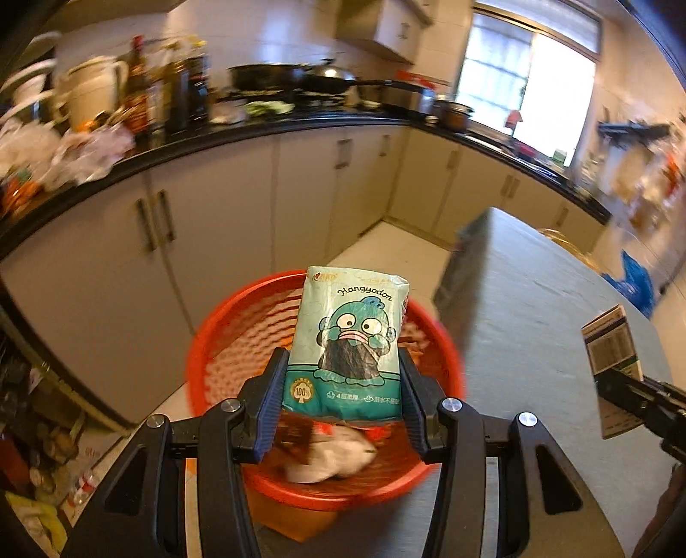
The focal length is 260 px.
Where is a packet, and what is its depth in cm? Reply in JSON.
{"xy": [344, 367], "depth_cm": 10.0}
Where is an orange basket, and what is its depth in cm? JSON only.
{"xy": [234, 344], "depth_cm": 21.6}
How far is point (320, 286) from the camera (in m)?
0.127
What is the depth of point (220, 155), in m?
0.533
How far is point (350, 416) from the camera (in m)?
0.089
